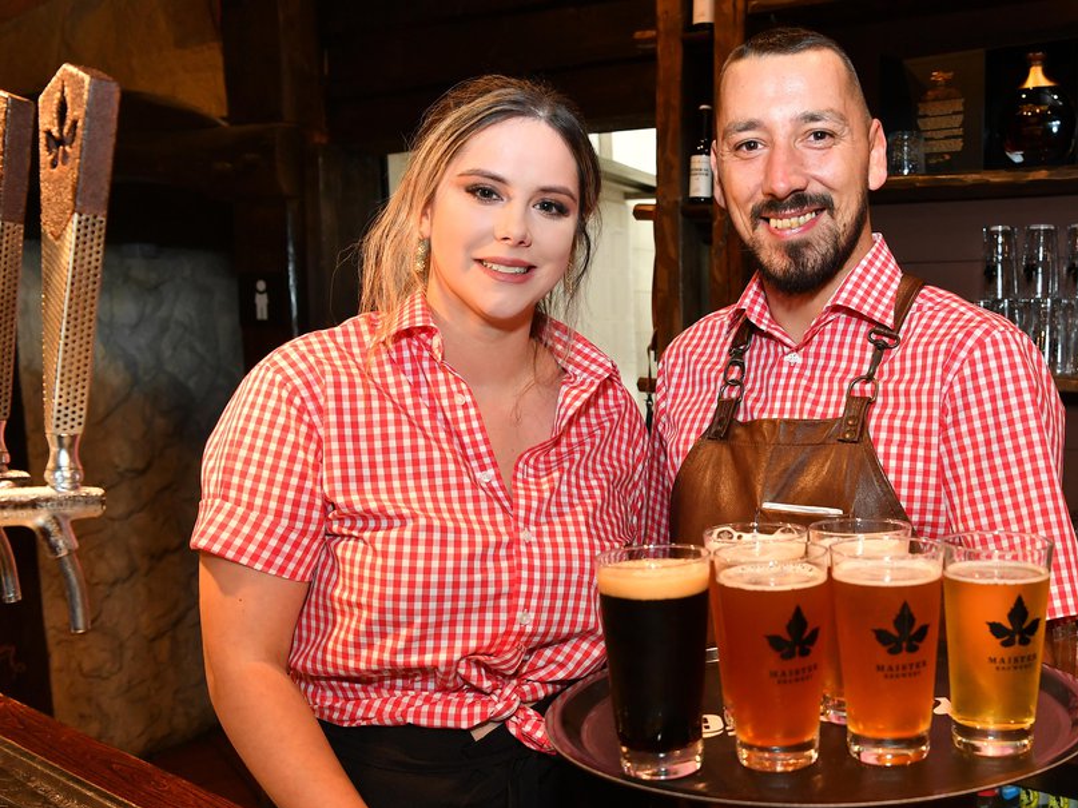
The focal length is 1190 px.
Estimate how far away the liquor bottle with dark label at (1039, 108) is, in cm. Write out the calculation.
Edges: (1039, 50), (1039, 166)
True size ~ 28.9 cm
Apparent size = 166 - 50 = 116 px
Depth = focal length * true size / apparent size = 1190 * 28.9 / 116 = 296.5 cm
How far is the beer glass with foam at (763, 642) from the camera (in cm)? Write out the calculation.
Edges: (770, 542), (769, 773)
True size ~ 21.3 cm
Apparent size = sqrt((770 - 769)**2 + (773 - 542)**2) = 231 px
Depth = focal length * true size / apparent size = 1190 * 21.3 / 231 = 109.7 cm
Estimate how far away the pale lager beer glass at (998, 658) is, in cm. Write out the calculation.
Edges: (999, 532), (987, 756)
True size ~ 21.1 cm
Apparent size = sqrt((999 - 987)**2 + (756 - 532)**2) = 224 px
Depth = focal length * true size / apparent size = 1190 * 21.1 / 224 = 112.1 cm
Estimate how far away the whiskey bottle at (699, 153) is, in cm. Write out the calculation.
Edges: (701, 104), (701, 202)
True size ~ 28.3 cm
Apparent size = 202 - 104 = 98 px
Depth = focal length * true size / apparent size = 1190 * 28.3 / 98 = 343.6 cm
